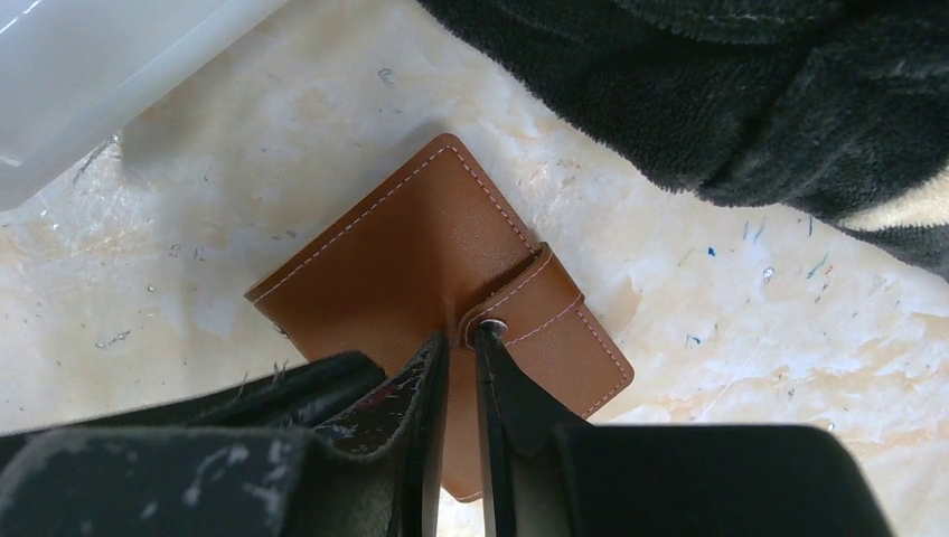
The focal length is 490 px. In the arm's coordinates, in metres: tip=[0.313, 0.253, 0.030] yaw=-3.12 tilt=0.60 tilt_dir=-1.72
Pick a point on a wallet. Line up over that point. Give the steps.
Wallet: pixel (430, 263)
Spot straight below the gripper: (462, 338)
Error right in the picture ~ -0.009 m
Error up in the picture ~ 0.024 m
Picture right, in the arm's axes = (cos(yaw), sin(yaw)) = (cos(-3.12), sin(-3.12)) = (-1.000, -0.022)
Picture up, in the arm's axes = (-sin(yaw), cos(yaw)) = (0.022, -1.000)
Move = error right * picture right + error up * picture up = -0.009 * (-1.000, -0.022) + 0.024 * (0.022, -1.000) = (0.010, -0.024) m
Target = tip + move = (0.313, 0.253) + (0.010, -0.024) = (0.323, 0.229) m
Distance to move = sqrt(0.010**2 + (-0.024)**2) = 0.026 m
Lined up before the move (within 0.02 m)? 0.026 >= 0.02, so no
